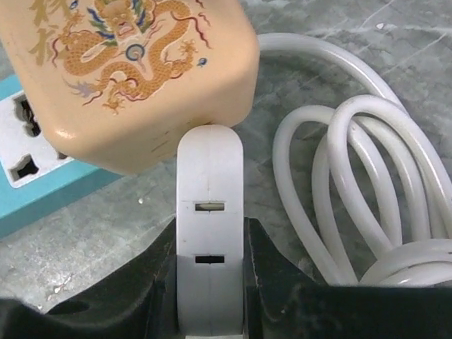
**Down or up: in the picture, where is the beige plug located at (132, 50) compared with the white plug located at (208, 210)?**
up

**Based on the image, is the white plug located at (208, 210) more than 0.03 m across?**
No.

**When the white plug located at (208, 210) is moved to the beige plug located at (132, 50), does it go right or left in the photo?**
left

